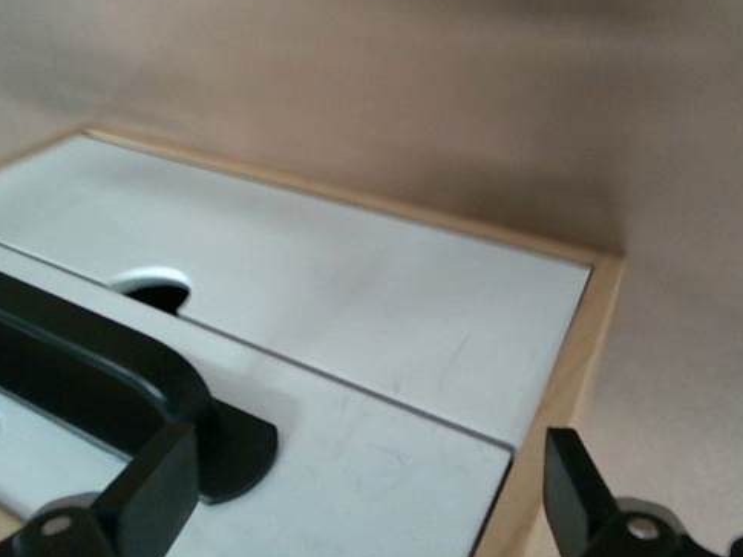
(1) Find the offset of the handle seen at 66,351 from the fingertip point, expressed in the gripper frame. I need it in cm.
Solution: left 10.2; up 1.5; forward 2.9
